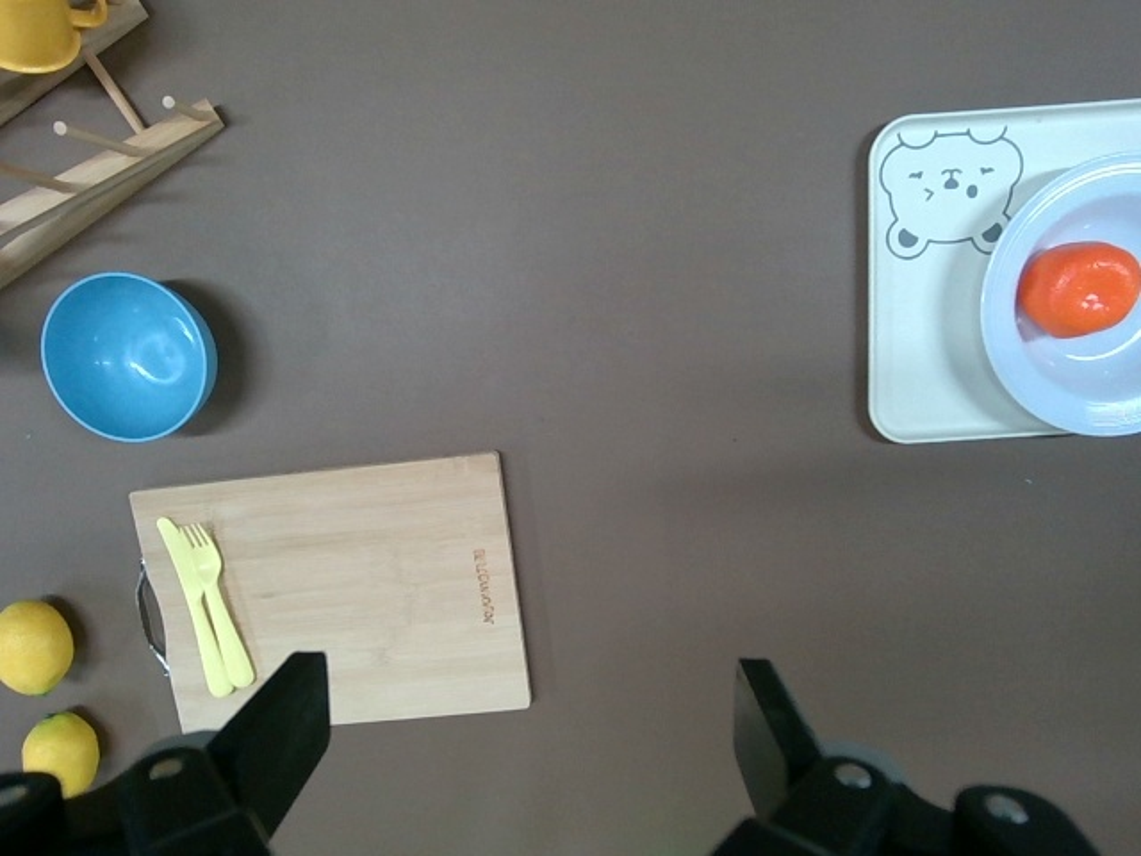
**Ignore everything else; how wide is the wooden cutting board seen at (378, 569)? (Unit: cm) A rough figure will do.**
32 cm.

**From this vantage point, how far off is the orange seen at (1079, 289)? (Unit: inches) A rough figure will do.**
21 in.

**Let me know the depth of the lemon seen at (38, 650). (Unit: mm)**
599 mm.

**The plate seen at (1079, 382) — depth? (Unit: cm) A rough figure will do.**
59 cm.

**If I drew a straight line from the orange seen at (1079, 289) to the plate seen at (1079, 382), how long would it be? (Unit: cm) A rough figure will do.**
10 cm.

